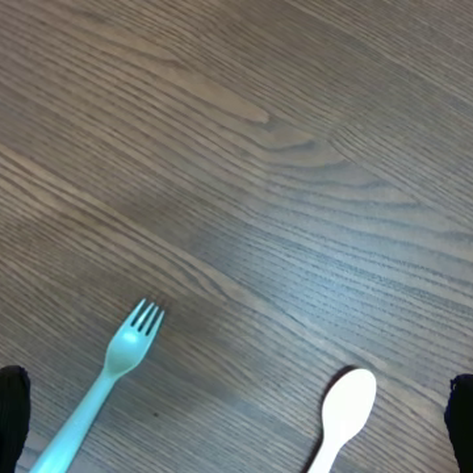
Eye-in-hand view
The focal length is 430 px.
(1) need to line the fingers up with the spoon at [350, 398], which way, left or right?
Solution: right
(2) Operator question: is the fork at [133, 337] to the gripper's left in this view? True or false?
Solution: True.
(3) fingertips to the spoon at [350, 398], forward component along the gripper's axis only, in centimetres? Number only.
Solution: 15.3
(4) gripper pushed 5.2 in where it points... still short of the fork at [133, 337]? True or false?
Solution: True.
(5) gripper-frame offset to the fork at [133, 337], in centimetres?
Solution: left 7.5, down 12.1 and forward 16.6
